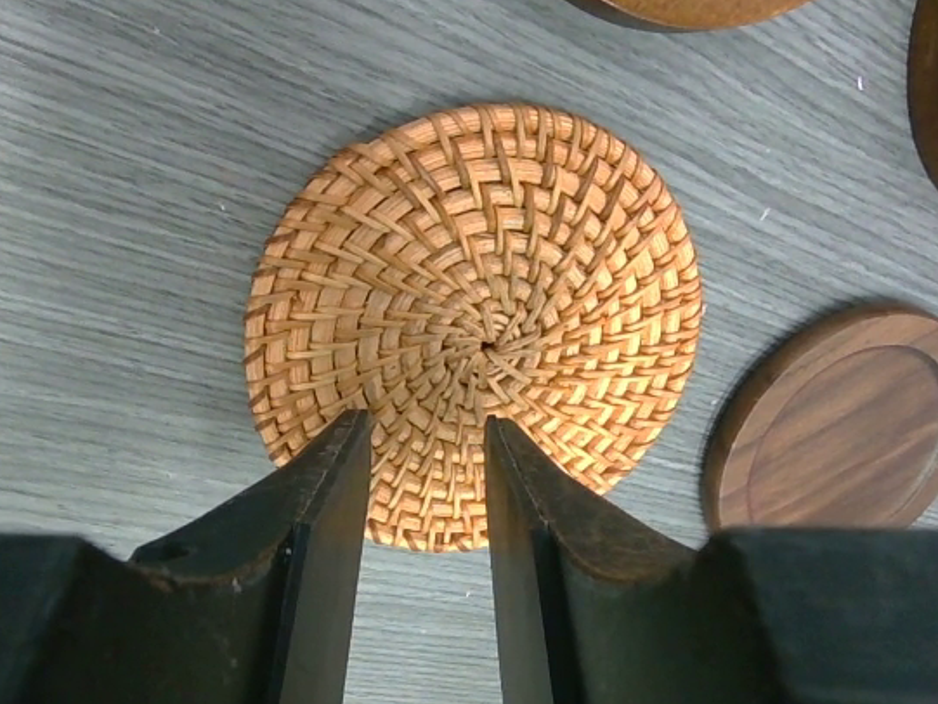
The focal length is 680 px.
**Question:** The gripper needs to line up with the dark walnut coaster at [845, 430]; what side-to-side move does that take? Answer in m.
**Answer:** 0.119m right

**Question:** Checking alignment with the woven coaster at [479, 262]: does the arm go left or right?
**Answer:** right

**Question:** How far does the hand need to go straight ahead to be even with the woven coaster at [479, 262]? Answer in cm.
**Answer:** ~2.2cm

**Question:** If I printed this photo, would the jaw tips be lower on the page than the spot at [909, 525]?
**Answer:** no

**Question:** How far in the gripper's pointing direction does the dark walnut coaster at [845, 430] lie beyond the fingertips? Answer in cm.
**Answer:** ~2.2cm

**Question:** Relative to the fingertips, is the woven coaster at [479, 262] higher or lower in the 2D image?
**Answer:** higher

